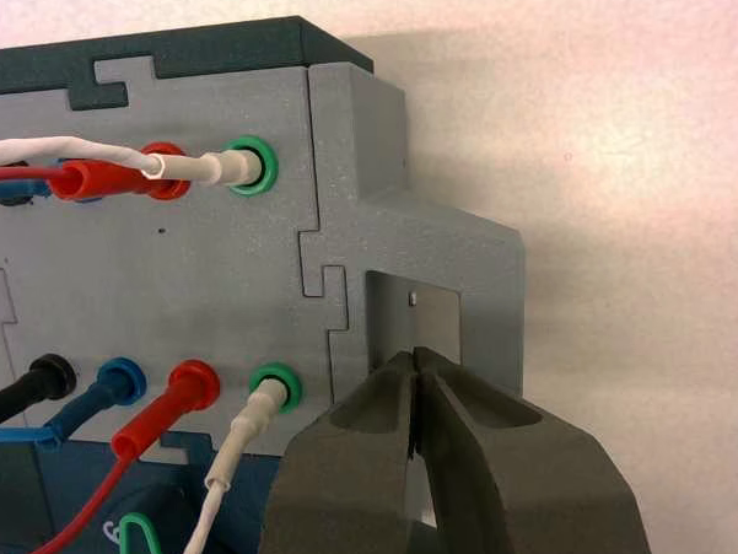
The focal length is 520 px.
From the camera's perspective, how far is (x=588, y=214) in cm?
19.2

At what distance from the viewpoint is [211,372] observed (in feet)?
0.462

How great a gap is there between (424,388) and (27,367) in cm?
12.0

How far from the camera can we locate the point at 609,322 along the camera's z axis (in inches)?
7.90

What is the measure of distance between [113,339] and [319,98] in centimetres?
8.8

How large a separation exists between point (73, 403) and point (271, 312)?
5.4 centimetres

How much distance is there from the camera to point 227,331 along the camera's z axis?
13.8cm

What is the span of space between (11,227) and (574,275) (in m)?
0.186

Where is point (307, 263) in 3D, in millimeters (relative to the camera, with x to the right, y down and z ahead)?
(-15, -3, 127)

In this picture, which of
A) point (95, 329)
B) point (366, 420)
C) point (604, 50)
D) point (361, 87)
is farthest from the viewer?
point (604, 50)

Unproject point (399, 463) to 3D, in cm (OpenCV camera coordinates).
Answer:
(0.5, 2.7, 7.7)

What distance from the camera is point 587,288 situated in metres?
0.199

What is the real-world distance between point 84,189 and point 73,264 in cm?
5.1

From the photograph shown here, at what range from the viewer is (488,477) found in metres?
0.075

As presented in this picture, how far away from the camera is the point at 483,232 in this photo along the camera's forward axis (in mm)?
119

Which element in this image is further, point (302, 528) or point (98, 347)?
point (98, 347)

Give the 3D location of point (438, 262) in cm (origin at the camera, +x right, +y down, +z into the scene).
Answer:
(1.6, -0.3, 12.0)

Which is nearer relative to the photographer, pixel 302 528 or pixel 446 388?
pixel 302 528

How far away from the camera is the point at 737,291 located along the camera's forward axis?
0.187 meters

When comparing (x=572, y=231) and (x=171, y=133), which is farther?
(x=572, y=231)

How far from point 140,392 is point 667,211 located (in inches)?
7.28

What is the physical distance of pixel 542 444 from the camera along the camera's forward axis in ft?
0.266

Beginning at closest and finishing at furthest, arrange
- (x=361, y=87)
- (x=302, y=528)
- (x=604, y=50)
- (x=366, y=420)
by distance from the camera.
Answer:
(x=302, y=528), (x=366, y=420), (x=361, y=87), (x=604, y=50)
